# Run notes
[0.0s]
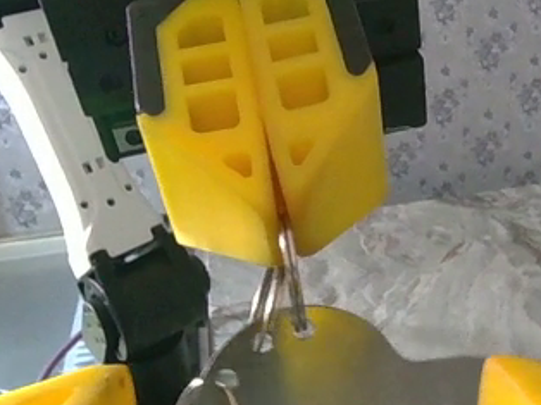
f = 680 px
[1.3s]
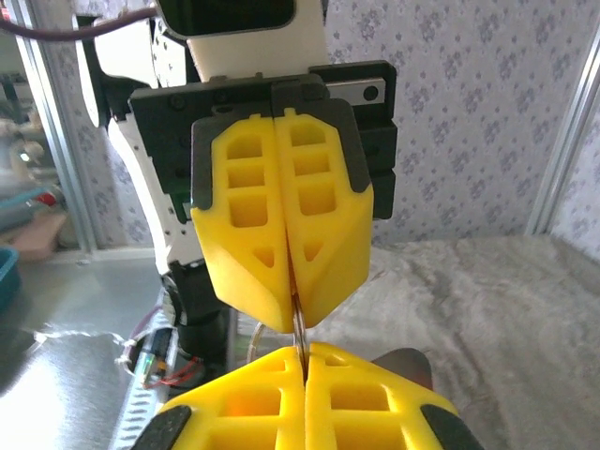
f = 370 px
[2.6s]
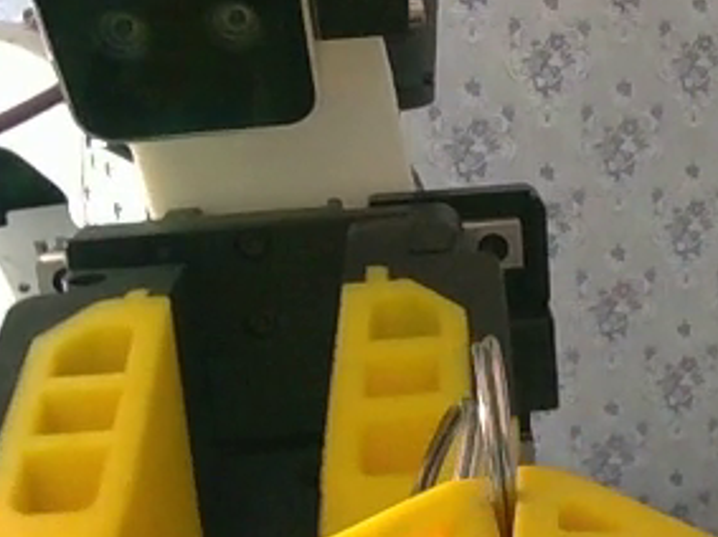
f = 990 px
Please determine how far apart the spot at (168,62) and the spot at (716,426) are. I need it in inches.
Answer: 28.9 inches
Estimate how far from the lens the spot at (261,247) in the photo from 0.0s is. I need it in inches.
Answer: 5.1 inches
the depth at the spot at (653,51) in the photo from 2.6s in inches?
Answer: 28.4 inches
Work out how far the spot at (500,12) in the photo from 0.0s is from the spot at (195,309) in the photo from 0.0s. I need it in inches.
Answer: 20.6 inches
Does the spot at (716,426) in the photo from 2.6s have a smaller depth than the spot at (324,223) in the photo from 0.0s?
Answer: Nope
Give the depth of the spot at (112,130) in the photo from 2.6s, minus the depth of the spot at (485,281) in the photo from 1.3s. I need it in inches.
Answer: -19.3 inches
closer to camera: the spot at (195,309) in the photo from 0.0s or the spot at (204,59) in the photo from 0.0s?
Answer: The spot at (204,59) in the photo from 0.0s
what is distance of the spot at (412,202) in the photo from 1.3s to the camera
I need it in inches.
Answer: 32.4 inches
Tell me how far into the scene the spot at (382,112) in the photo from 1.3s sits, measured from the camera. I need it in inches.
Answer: 5.9 inches
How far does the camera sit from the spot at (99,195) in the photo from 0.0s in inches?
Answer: 18.8 inches
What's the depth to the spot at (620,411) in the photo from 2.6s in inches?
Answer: 31.4 inches
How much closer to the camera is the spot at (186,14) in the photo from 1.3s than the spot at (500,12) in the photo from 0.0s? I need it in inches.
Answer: 25.8 inches
